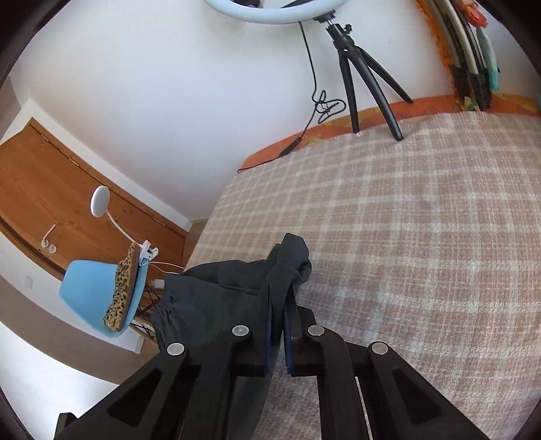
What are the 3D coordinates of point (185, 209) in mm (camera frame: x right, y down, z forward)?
(-659, -194, 1472)

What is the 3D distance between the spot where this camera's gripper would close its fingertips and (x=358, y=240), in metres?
0.134

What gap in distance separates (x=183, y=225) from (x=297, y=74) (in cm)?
158.8

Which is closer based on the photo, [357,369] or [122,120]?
[357,369]

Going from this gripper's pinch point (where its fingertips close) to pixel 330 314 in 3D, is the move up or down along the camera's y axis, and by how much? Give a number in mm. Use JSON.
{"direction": "down", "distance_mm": 46}

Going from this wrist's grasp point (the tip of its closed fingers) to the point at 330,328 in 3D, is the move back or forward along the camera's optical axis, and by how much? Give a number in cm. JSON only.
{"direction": "forward", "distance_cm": 6.0}

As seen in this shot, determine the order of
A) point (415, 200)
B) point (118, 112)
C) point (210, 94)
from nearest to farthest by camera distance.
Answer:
1. point (415, 200)
2. point (210, 94)
3. point (118, 112)

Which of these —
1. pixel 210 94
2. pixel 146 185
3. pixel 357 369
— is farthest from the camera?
pixel 146 185

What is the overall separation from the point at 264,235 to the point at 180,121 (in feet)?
1.750

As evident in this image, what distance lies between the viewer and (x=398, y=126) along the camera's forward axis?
9.06 inches

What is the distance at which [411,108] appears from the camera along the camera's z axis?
0.253 metres

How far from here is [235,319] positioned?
0.266 m

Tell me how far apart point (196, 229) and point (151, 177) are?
580mm

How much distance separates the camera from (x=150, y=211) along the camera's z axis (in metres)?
1.464

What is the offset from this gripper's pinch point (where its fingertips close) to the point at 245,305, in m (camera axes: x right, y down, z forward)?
(-0.037, 0.059, 0.140)

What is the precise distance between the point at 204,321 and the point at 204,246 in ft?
0.755

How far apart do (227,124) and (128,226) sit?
47.06 inches

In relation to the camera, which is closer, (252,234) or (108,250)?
(252,234)

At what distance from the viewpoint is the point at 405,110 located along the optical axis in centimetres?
26.0

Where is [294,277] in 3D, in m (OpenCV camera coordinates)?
(0.013, 0.024, 0.116)

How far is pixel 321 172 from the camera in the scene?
320 mm

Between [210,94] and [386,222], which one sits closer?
[386,222]

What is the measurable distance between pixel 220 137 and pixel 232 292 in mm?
513

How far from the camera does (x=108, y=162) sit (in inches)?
45.44

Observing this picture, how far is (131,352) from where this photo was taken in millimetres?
1265

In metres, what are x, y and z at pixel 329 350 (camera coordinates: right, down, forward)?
(0.020, 0.042, 0.065)

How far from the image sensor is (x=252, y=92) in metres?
0.402
